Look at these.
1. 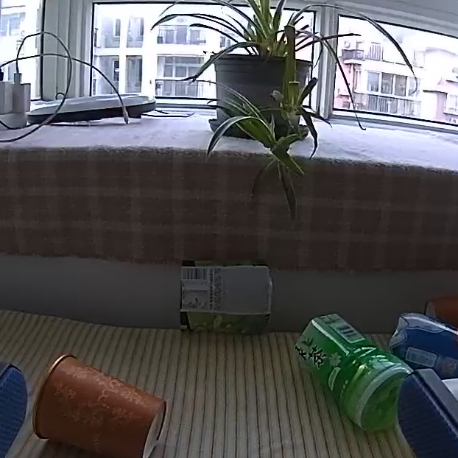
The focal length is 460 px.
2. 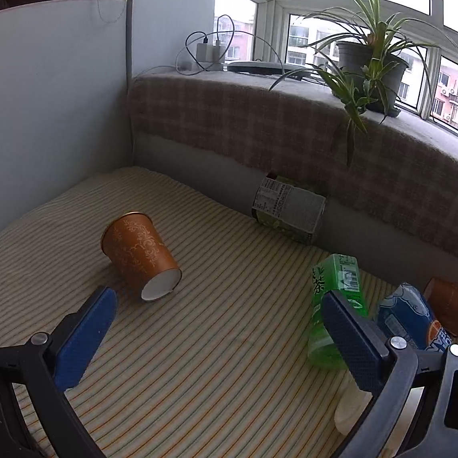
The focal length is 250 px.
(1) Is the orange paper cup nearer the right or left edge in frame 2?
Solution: left
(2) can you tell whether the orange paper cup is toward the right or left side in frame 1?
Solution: left
